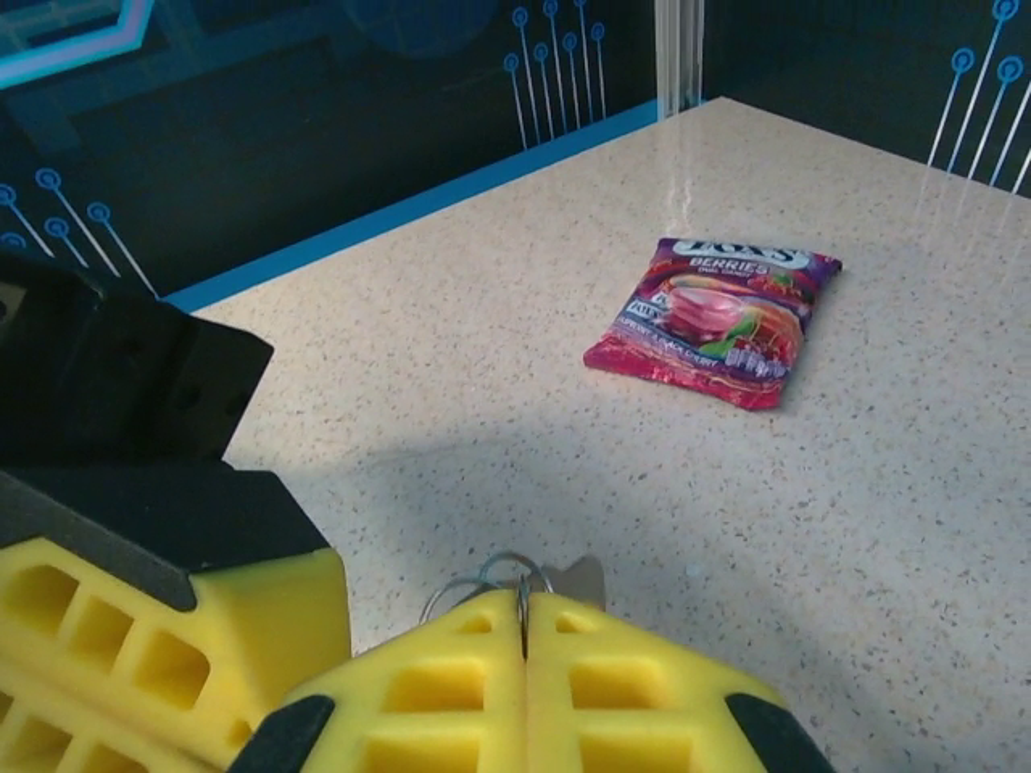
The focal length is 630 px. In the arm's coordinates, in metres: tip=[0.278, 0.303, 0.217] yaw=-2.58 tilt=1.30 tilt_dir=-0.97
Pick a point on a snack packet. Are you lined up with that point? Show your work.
Snack packet: at (714, 322)
Going straight down, the gripper lands: below the picture
Gap right in the picture ≈ 0.101 m
Gap up in the picture ≈ 0.287 m
Picture right, in the arm's axes = (cos(yaw), sin(yaw)) = (cos(-2.58), sin(-2.58)) = (-0.846, -0.533)
Picture up, in the arm's axes = (-sin(yaw), cos(yaw)) = (0.533, -0.846)
Move = gap right × picture right + gap up × picture up = 0.101 × (-0.846, -0.533) + 0.287 × (0.533, -0.846) = (0.068, -0.297) m
Goal = tip + move = (0.278, 0.303) + (0.068, -0.297) = (0.346, 0.006) m
Distance to move = √(0.068² + (-0.297)²) = 0.305 m
Lined up (within 0.02 m)? 0.305 ≥ 0.02, so no
